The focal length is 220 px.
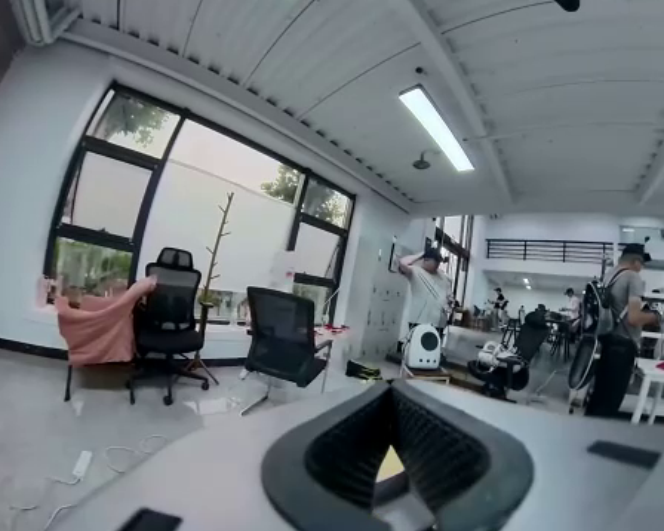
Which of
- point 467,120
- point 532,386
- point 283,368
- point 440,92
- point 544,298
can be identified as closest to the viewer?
point 283,368

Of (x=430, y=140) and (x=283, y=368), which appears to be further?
(x=430, y=140)

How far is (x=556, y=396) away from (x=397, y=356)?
229.7 centimetres

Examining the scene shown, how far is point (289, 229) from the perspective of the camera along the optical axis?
3099 mm

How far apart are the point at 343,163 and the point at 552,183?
295.9 centimetres

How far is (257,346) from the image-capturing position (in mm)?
1543

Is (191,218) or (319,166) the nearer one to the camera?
(191,218)

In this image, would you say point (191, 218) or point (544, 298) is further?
point (544, 298)

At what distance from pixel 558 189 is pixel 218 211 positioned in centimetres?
447.8

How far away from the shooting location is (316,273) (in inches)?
135.10

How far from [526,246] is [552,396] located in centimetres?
307.2

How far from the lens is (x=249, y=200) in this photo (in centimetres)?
276.5

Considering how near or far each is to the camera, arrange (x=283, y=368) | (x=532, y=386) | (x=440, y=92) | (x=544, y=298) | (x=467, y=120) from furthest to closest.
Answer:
(x=544, y=298) → (x=532, y=386) → (x=467, y=120) → (x=440, y=92) → (x=283, y=368)

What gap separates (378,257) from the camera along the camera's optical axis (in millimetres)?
3042

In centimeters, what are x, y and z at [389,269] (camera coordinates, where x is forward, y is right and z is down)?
(318.3, 82.4, 5.3)

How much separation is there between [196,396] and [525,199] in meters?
4.62

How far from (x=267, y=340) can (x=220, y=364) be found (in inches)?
47.56

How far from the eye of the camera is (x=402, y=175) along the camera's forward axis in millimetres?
3262

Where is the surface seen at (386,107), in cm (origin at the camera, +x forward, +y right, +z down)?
(200.1, 48.8, -164.1)

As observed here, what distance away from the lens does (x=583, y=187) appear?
176.9cm

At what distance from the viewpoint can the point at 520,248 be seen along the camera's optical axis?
360.5cm

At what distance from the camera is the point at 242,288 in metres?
2.78

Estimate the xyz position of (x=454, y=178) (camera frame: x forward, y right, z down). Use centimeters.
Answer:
(287.7, 175.9, -132.2)
